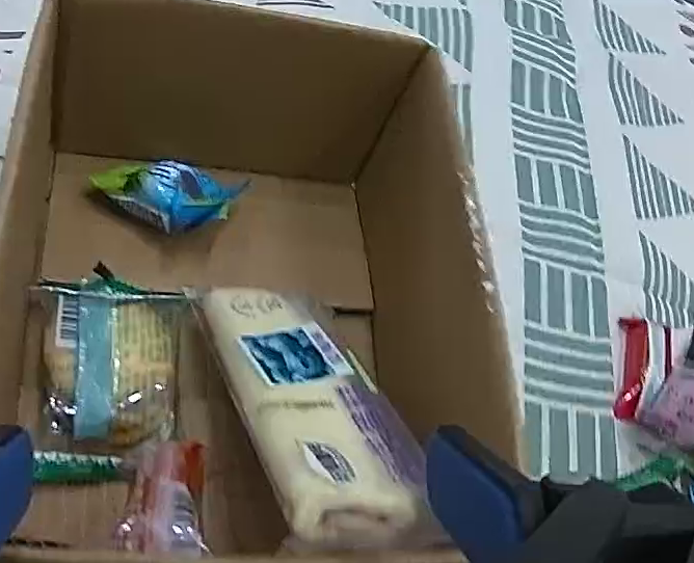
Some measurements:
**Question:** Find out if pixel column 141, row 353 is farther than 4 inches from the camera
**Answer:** yep

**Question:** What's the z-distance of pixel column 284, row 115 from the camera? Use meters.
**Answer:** ~0.327 meters

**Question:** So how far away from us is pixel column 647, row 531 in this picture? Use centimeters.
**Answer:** ~9.2 centimeters

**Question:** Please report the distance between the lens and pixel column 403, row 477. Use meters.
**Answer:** ~0.225 meters

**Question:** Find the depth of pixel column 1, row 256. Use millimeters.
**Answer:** ~201 millimeters

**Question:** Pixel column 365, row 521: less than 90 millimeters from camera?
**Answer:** nope

